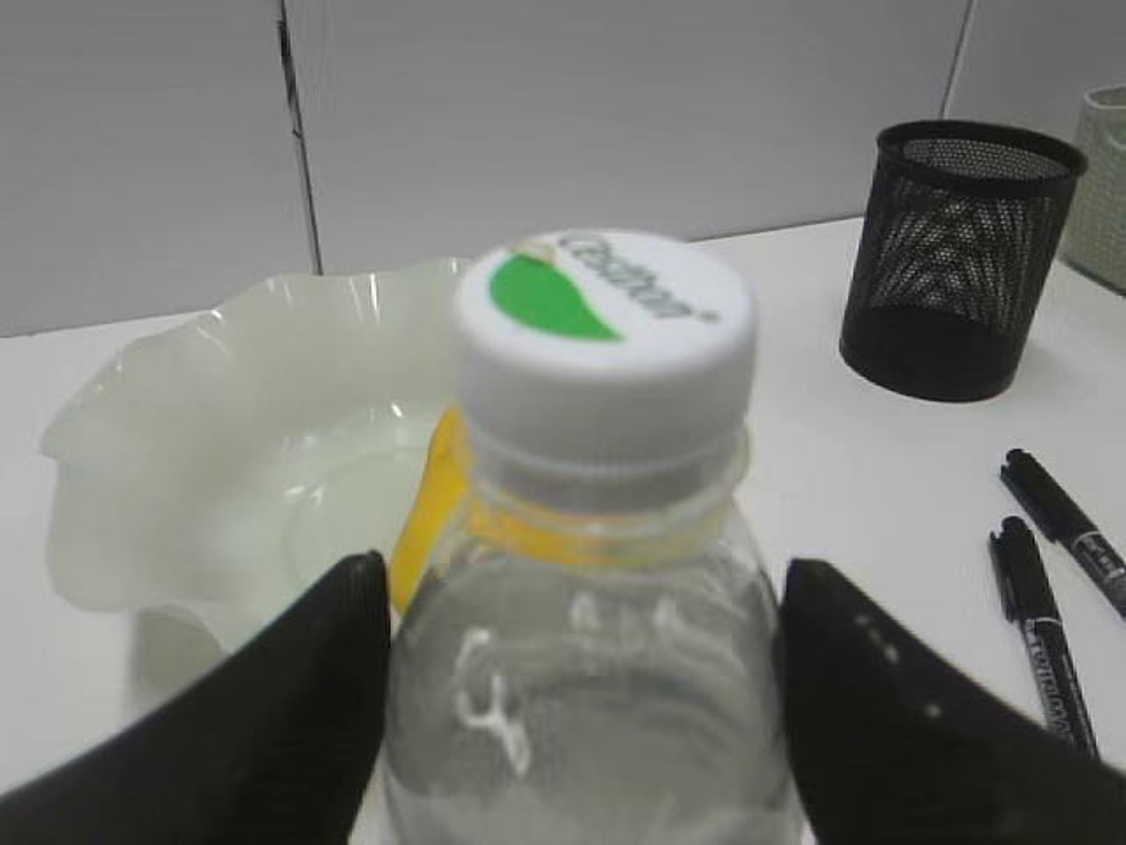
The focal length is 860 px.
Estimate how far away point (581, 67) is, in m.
0.456
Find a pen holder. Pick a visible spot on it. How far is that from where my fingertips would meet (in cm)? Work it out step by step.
Where the fingertips would meet: at (579, 619), depth ≈ 12.0 cm
Pen holder: at (972, 198), depth ≈ 33.7 cm
Ahead = object depth - fingertip depth = 33.7 - 12.0 = 21.7 cm
Right of the fingertips ≈ 15.6 cm
Down from the fingertips ≈ -10.7 cm
Total distance = √(ahead² + right² + down²) = √(21.7² + 15.6² + (-10.7)²) = 28.8 cm
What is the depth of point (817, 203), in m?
0.559
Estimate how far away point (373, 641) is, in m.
0.110
